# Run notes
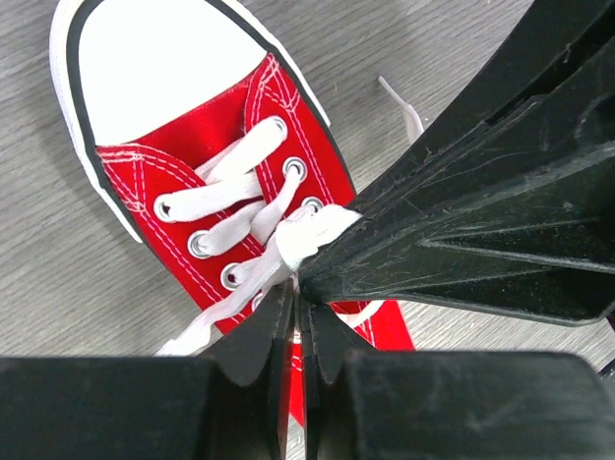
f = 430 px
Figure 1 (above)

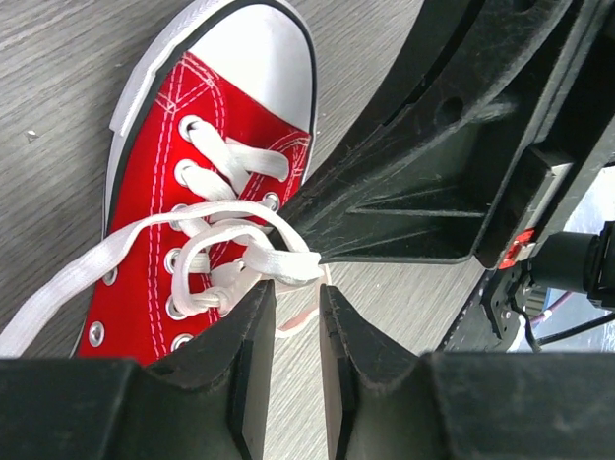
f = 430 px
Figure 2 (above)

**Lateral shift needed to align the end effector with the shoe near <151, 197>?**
Approximately 48 mm left.

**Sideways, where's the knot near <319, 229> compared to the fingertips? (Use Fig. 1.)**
Just about 8 mm right.

